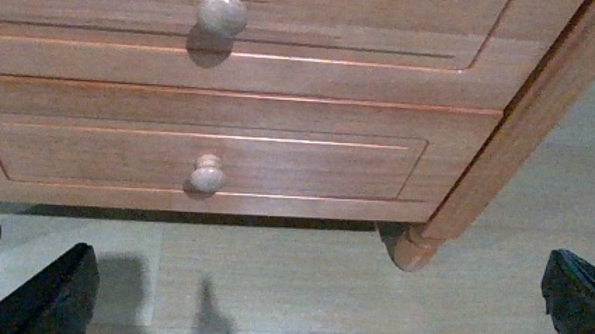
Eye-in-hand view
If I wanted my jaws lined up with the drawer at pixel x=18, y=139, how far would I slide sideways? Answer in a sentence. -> In the left-right direction, the drawer at pixel x=18, y=139 is displaced from the claw by 172 mm to the left.
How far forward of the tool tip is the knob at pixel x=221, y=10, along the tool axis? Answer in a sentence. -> The approach depth from the fingertips to the knob at pixel x=221, y=10 is about 177 mm.
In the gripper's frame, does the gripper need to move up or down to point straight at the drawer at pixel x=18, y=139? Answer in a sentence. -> To aim directly at the drawer at pixel x=18, y=139, the end effector must shift, in its own frame, down.
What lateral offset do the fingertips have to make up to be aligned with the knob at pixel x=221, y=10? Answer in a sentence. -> Seen from the wrist camera, the knob at pixel x=221, y=10 is offset from the fingertips by 30 mm to the left.
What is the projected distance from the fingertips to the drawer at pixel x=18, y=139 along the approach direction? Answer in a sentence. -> Only counting the approach direction, the drawer at pixel x=18, y=139 is forward of the fingertip plane by 243 mm.
